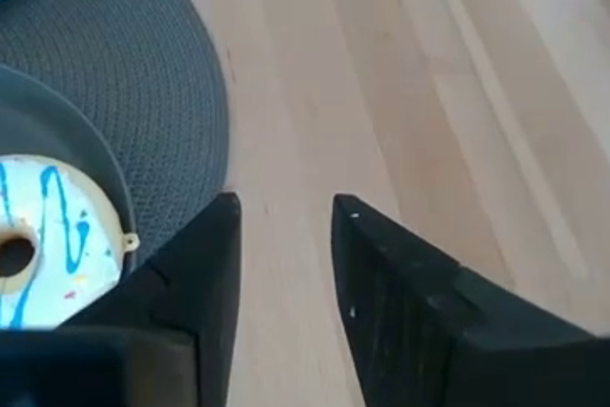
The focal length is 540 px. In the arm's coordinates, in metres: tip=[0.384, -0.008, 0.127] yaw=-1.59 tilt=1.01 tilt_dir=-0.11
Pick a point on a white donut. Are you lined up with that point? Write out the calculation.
White donut: pixel (5, 241)
Spot straight below the gripper: (219, 384)
Error right in the picture ≈ -0.088 m
Error up in the picture ≈ 0.044 m
Picture right, in the arm's axes = (cos(yaw), sin(yaw)) = (cos(-1.59), sin(-1.59)) = (-0.019, -1.000)
Picture up, in the arm's axes = (-sin(yaw), cos(yaw)) = (1.000, -0.019)
Move = error right × picture right + error up × picture up = -0.088 × (-0.019, -1.000) + 0.044 × (1.000, -0.019) = (0.046, 0.087) m
New position = tip + move = (0.384, -0.008) + (0.046, 0.087) = (0.430, 0.079) m
Length of the move = √(0.046² + 0.087²) = 0.098 m
Lined up (within 0.02 m)? 0.098 ≥ 0.02, so no
